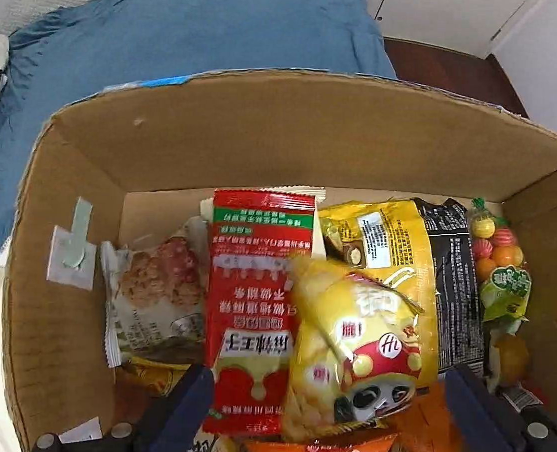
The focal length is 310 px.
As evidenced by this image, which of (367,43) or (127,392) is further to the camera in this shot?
(367,43)

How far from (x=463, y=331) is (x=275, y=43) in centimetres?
75.9

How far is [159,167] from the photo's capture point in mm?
182

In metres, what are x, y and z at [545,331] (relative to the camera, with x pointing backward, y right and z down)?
(-0.153, 0.194, 0.070)

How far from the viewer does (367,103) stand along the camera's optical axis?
5.19 inches

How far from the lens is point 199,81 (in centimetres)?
12.0

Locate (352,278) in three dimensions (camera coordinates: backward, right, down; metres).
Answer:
(-0.134, 0.033, 0.023)

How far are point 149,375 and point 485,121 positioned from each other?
228 mm

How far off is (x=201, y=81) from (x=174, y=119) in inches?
1.15

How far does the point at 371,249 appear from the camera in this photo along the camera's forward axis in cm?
16.5

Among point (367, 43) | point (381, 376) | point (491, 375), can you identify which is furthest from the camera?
point (367, 43)

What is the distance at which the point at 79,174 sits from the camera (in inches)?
6.07

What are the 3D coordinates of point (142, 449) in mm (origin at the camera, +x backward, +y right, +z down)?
(-59, -39, 55)

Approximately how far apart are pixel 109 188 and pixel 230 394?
154 millimetres

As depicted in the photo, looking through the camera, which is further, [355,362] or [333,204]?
[333,204]

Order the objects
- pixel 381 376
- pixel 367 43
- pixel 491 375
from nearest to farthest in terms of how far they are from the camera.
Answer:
1. pixel 381 376
2. pixel 491 375
3. pixel 367 43

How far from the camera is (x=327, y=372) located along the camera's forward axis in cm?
11.9

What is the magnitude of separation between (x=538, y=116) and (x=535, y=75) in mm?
247

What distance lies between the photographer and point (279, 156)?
0.178 m

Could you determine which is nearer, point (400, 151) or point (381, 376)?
point (381, 376)

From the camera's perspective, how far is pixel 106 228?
18.8 cm

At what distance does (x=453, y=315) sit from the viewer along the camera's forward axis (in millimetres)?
156

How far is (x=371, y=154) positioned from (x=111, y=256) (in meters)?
0.171
